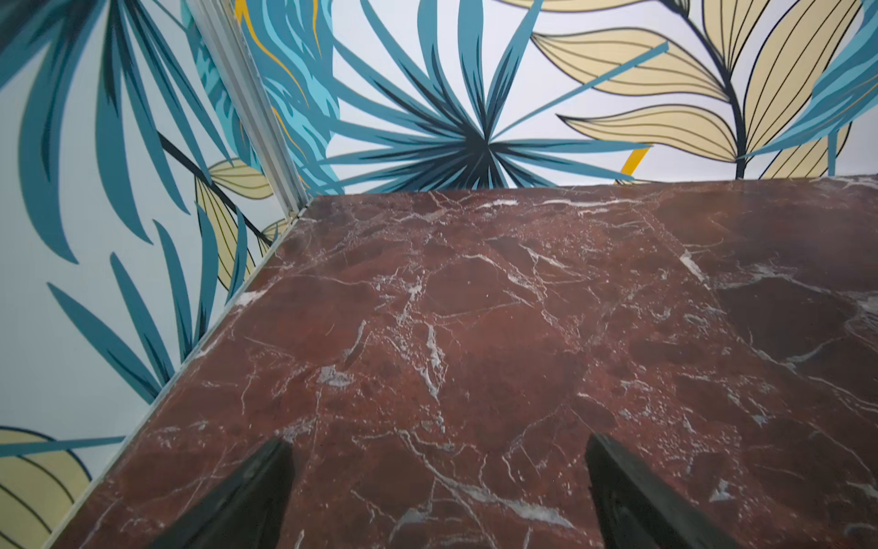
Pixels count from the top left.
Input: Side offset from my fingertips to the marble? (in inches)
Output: 0.2 inches to the right.
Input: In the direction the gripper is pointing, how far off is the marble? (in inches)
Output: Roughly 6.3 inches.
